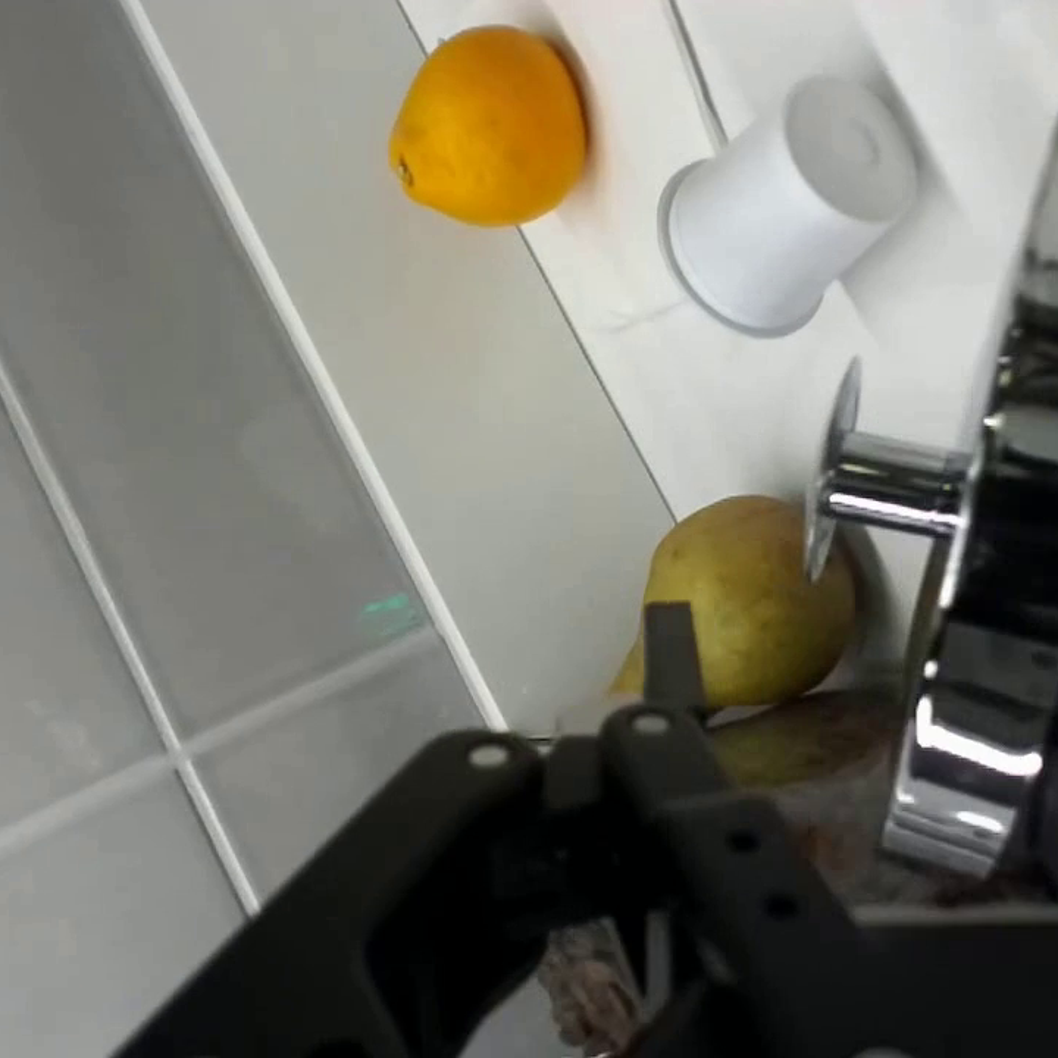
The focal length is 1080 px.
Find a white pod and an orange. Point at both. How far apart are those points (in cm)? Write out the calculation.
White pod: pixel (788, 215), depth ≈ 24.0 cm
Orange: pixel (492, 125), depth ≈ 34.0 cm
Difference in the image plane ≈ 9.7 cm
Depth difference = 34.0 − 24.0 = 10.0 cm
Distance = √(difference in the image plane² + depth difference²) = √(9.7² + 10.0²) = 13.9 cm
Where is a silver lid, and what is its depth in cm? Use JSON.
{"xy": [1024, 500], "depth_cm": 12.7}
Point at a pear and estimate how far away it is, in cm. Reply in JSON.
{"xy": [758, 601], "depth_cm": 31.9}
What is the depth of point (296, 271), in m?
0.41
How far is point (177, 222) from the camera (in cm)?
42.5
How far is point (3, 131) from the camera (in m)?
0.41
